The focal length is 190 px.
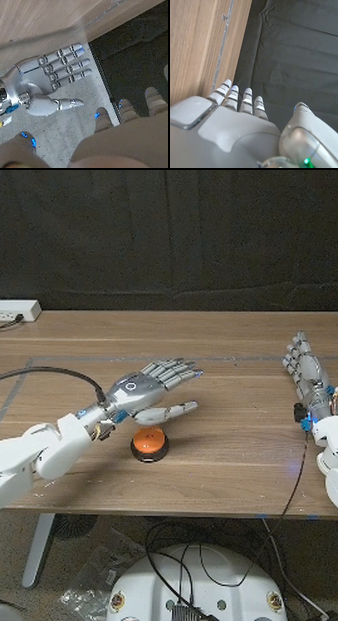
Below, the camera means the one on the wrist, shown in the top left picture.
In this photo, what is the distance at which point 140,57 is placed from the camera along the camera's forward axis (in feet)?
2.519

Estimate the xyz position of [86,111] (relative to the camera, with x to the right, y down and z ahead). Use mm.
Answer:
(22, 146, 1133)

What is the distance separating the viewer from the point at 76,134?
1.108 m

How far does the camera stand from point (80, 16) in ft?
1.390

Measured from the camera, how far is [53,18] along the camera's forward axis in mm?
365

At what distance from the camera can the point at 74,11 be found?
0.370 m

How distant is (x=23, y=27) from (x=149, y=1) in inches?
14.08

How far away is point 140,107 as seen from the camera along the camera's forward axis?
87.6 centimetres

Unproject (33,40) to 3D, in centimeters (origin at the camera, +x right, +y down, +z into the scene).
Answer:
(-12.4, -10.2, 50.3)

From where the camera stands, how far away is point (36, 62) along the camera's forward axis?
17.98 inches

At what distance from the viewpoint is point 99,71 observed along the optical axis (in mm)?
1047

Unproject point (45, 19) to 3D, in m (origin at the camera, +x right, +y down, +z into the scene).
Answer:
(-0.068, -0.109, 0.354)

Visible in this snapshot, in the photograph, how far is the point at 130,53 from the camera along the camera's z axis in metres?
0.812
